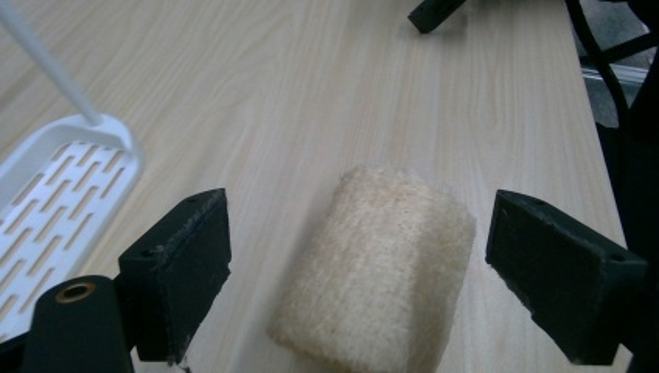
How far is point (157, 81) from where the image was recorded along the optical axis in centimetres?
24.3

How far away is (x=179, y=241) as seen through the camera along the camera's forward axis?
0.070m

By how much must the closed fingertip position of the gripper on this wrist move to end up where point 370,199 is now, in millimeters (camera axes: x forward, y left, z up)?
(15, -6, 3)

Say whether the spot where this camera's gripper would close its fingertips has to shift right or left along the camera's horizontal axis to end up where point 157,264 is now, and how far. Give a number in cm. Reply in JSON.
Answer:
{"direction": "left", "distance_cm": 4.2}

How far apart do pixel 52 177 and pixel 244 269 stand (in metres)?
0.131

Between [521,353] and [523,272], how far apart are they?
0.326 feet

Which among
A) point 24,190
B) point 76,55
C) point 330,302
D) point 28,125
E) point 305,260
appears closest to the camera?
point 330,302

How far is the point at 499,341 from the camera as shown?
6.18 inches

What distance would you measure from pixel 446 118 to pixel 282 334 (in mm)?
179

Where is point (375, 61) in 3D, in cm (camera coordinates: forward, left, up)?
(26.0, -3.5, 9.7)

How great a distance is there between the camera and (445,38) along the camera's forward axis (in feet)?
0.903

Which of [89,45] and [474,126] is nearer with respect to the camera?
[474,126]

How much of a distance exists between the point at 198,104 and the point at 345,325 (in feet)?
0.619

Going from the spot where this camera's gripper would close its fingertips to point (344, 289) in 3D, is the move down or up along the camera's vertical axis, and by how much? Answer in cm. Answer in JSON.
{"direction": "down", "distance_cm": 2.6}

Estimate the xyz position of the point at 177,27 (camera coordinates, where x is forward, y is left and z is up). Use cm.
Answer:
(27.7, 12.5, 13.2)

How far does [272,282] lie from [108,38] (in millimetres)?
244

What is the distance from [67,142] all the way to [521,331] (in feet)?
0.910

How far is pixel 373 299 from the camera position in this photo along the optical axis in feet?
0.350

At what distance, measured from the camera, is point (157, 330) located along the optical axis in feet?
0.216

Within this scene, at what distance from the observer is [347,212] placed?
12.9cm

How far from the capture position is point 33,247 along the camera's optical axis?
0.174 metres

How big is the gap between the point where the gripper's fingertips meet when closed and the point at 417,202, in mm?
26

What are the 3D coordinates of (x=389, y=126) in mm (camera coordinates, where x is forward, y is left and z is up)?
(225, -40, 40)

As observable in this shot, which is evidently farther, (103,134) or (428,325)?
(103,134)

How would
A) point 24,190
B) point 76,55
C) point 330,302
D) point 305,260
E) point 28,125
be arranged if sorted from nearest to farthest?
point 330,302 < point 305,260 < point 24,190 < point 28,125 < point 76,55

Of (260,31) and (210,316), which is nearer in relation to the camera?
(210,316)

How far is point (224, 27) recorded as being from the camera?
0.911 ft
